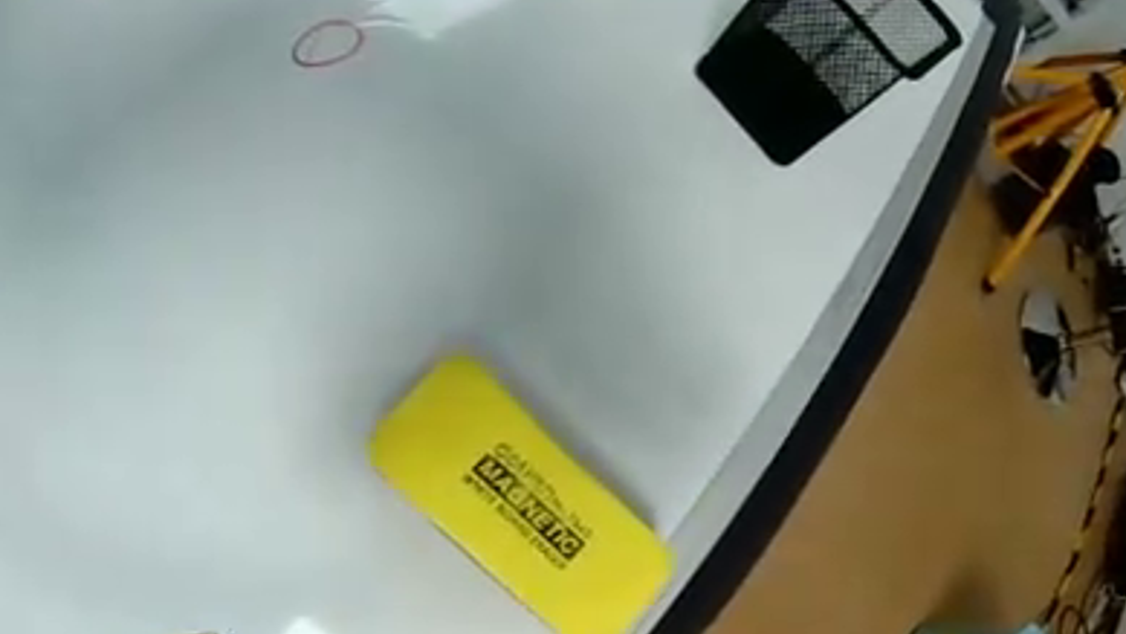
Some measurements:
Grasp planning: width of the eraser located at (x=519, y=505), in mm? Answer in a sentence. The breadth of the eraser located at (x=519, y=505) is about 47 mm.
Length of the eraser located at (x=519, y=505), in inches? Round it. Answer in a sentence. From one end to the other, the eraser located at (x=519, y=505) is roughly 4 in.
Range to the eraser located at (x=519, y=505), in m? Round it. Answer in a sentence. Along the camera's viewing axis, the eraser located at (x=519, y=505) is 0.20 m out.
